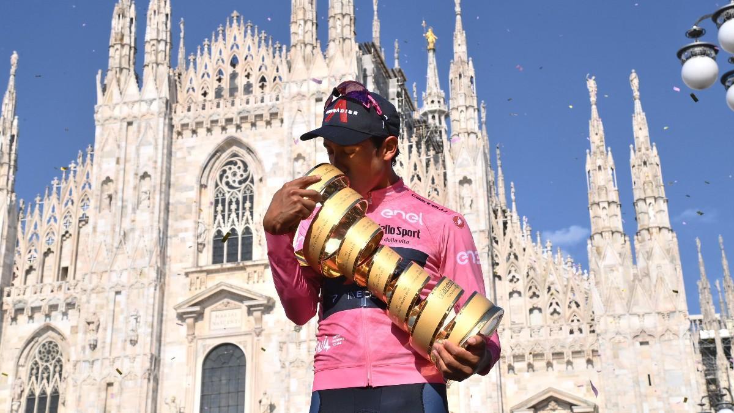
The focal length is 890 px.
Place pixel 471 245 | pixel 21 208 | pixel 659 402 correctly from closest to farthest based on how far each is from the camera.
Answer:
1. pixel 471 245
2. pixel 659 402
3. pixel 21 208

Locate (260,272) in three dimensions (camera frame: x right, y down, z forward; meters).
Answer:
(-2.45, 1.53, 20.58)

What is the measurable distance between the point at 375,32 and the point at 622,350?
13701mm

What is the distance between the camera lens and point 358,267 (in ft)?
9.08

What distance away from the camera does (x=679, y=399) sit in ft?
60.1

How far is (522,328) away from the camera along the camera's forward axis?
20109mm

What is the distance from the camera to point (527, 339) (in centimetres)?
2003

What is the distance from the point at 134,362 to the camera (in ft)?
64.8

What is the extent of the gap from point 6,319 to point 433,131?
16103 millimetres

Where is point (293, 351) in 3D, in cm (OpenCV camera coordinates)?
(-160, 314, 1928)

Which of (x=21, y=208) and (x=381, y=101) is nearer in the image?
(x=381, y=101)

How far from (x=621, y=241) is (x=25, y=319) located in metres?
14.2

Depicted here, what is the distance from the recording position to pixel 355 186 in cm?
314

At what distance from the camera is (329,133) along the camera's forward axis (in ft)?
9.91

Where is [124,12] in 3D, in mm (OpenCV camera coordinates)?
(-6400, -5117, 23500)

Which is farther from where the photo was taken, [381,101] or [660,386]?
[660,386]

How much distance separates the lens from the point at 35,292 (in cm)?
2156

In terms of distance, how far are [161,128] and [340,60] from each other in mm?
4724

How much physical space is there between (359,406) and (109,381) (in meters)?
18.1

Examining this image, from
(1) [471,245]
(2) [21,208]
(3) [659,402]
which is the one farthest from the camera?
(2) [21,208]

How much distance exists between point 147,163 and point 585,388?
11507 mm

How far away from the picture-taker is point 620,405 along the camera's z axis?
61.0ft

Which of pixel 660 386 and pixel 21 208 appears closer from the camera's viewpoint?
pixel 660 386
